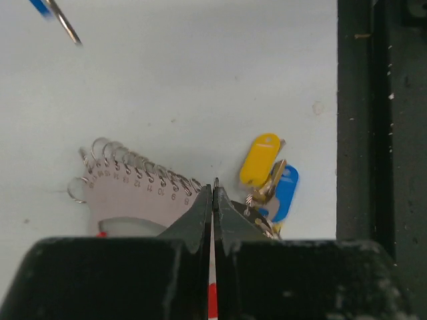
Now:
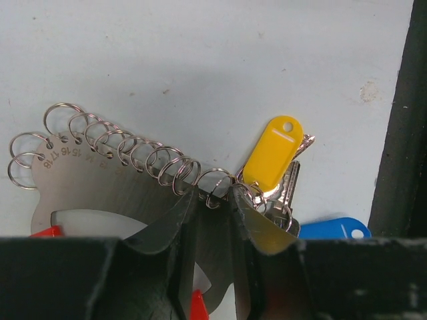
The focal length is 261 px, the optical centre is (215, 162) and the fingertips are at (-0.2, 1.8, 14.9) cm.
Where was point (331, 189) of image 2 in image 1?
[303, 180]
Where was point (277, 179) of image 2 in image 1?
[266, 175]
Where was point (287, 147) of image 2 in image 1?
[269, 152]
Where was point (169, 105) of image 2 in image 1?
[176, 130]
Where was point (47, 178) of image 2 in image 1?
[92, 195]
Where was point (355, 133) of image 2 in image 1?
[313, 137]
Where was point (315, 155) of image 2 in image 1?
[289, 156]
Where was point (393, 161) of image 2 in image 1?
[351, 160]
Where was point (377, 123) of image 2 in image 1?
[328, 128]
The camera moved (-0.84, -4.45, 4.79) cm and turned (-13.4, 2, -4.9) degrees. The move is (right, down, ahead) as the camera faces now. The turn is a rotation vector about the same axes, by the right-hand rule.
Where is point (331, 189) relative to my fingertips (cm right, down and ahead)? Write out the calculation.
Match in image 1: (303, 180)
Lens distortion: small
With the camera's turn undone = (303, 180) rotated by (13.4, -2, 4.9) degrees = (294, 126)
Shift in y = 126 - 189 = -63 px
Pixels from centre = 126 - 162 = -36 px
Depth = (focal length * move down - pixels from centre * move ahead) / shift = (261 * (-4.45) - (-36) * 4.79) / (-63) = (-1161.45 - (-172.44)) / (-63) = -989.01 / (-63) = 15.7 cm
Right of the camera = (x - centre x) * depth / focal length = (331 - 215) * 15.7 / 261 = 7.0 cm
Down from the camera = (y - centre y) * depth / focal length = (189 - 162) * 15.7 / 261 = 1.6 cm
Offset = (right, down, depth) - fingertips = (7.0, 1.6, 15.7) - (-0.2, 1.8, 14.9) = (7.2, -0.2, 0.8) cm
If I closed now, would that point be between the fingertips? no
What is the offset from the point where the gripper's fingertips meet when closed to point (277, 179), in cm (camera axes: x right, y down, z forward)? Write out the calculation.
Match in image 1: (266, 175)
Lens distortion: small
With the camera's turn undone = (266, 175) rotated by (13.4, -2, 4.9) degrees = (259, 118)
Shift in y = 118 - 179 = -61 px
Pixels from centre = 118 - 162 = -44 px
Depth = (focal length * move down - pixels from centre * move ahead) / shift = (261 * (-4.45) - (-44) * 4.79) / (-61) = (-1161.45 - (-210.76)) / (-61) = -950.69 / (-61) = 15.6 cm
Right of the camera = (x - centre x) * depth / focal length = (277 - 215) * 15.6 / 261 = 3.7 cm
Down from the camera = (y - centre y) * depth / focal length = (179 - 162) * 15.6 / 261 = 1.0 cm
Offset = (right, down, depth) - fingertips = (3.7, 1.0, 15.6) - (-0.2, 1.8, 14.9) = (3.9, -0.8, 0.7) cm
If I closed now, would that point be between the fingertips? maybe
